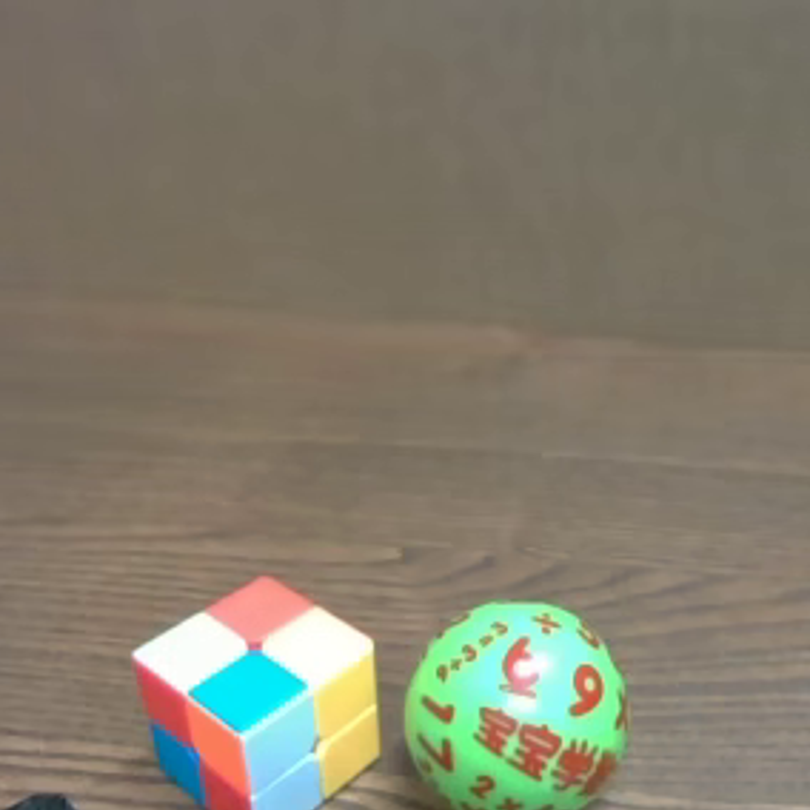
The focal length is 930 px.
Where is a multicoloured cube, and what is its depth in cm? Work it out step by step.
Position in the image: (260, 671)
Endpoints: (169, 774), (352, 628)
Size in the image = sqrt((352 - 169)**2 + (774 - 628)**2) = 234 px
Physical size ~ 7.0 cm
Depth = focal length * physical size / size in the image = 930 * 7.0 / 234 = 27.8 cm
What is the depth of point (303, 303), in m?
0.601
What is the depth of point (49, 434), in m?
0.461
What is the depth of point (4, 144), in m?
0.557
